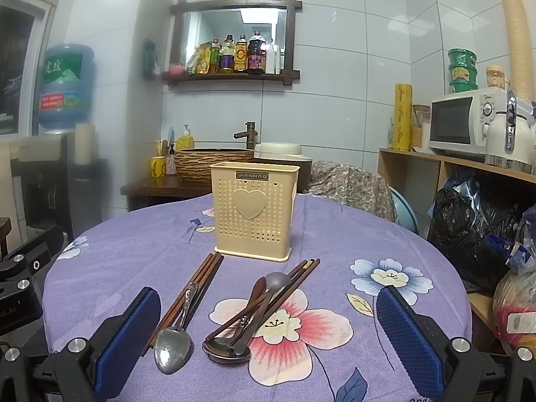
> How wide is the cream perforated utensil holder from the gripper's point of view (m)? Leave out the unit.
0.131
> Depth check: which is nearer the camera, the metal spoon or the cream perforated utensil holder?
metal spoon
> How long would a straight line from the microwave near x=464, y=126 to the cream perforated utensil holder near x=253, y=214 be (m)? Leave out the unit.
0.900
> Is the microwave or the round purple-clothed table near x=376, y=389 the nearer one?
round purple-clothed table
